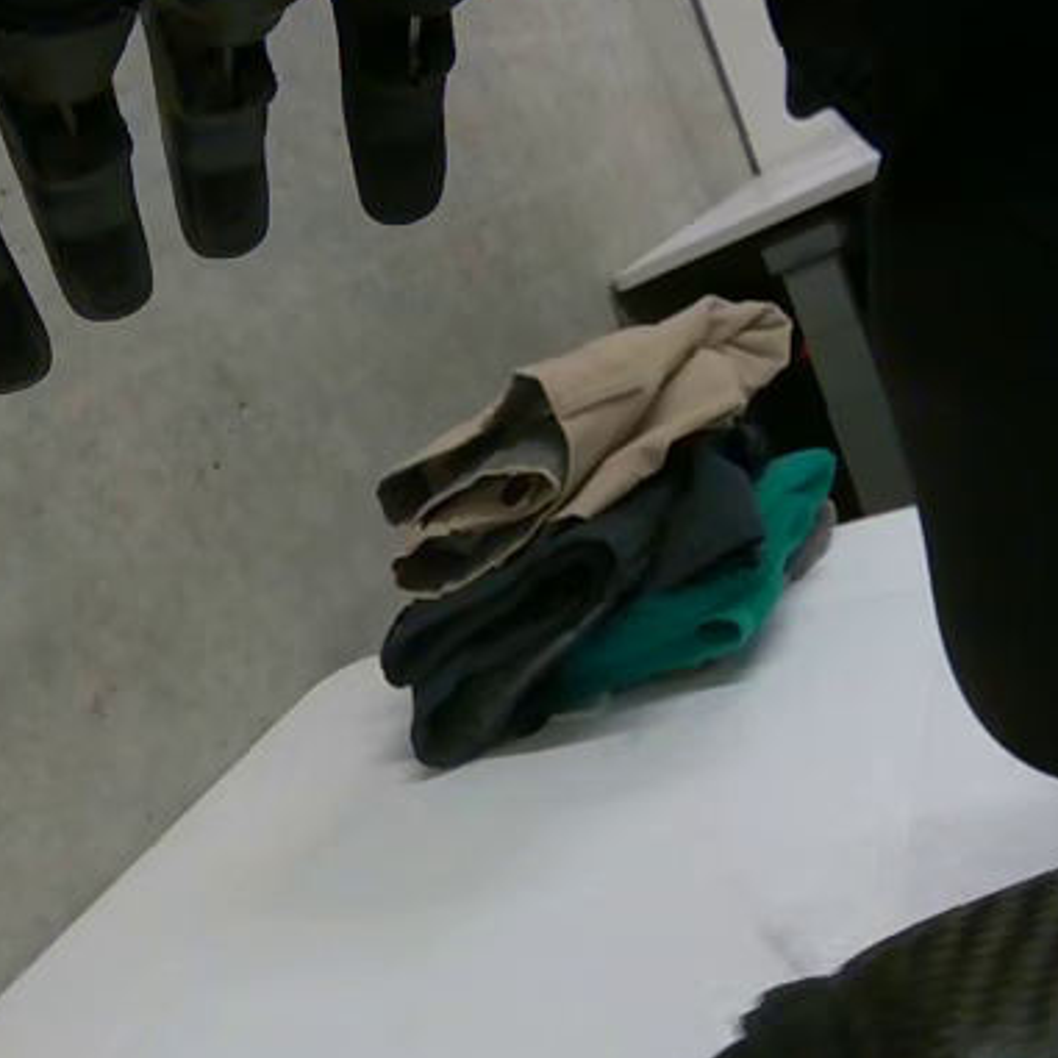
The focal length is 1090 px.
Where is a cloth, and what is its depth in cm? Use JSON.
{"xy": [584, 423], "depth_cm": 55.5}
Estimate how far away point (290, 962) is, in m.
0.540
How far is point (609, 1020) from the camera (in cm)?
39.7
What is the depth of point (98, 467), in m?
0.834
